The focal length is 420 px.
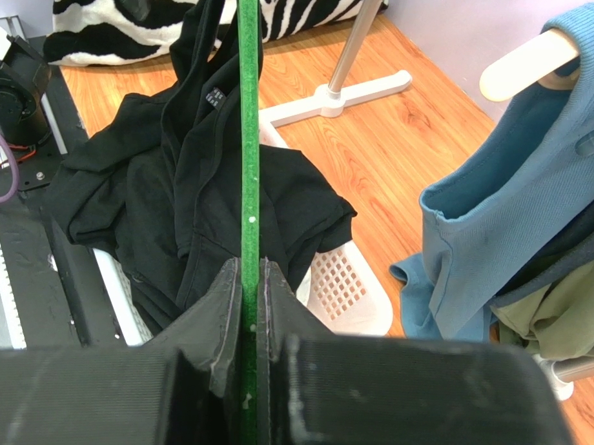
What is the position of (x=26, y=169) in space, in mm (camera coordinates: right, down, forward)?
(-383, -75, 548)

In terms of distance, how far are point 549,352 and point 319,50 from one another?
65.6 cm

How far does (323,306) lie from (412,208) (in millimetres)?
240

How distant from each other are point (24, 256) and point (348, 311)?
412mm

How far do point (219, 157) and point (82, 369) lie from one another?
0.398 meters

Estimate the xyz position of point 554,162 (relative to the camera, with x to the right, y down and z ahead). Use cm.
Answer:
(17.8, -4.2, 30.9)

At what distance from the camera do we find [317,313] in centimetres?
55.1

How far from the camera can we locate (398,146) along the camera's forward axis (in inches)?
29.56

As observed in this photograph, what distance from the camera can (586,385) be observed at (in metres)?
0.585

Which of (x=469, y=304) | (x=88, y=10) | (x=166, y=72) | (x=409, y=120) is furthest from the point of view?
(x=409, y=120)

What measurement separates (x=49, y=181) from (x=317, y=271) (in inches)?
15.35

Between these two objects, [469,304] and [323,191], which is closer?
[469,304]

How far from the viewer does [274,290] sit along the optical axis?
0.107 m

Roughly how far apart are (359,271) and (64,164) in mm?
352

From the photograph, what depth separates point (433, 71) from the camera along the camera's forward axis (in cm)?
89.1

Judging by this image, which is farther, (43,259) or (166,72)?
(166,72)

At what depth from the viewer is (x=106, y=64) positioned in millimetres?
698

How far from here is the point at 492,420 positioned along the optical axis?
0.032m

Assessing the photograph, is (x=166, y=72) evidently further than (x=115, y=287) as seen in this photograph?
Yes

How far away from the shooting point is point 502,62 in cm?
24.6

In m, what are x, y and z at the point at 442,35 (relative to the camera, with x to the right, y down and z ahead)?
(0.291, -0.379, 0.871)

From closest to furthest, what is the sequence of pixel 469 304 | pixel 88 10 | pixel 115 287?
pixel 115 287, pixel 469 304, pixel 88 10

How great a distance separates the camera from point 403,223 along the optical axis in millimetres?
663
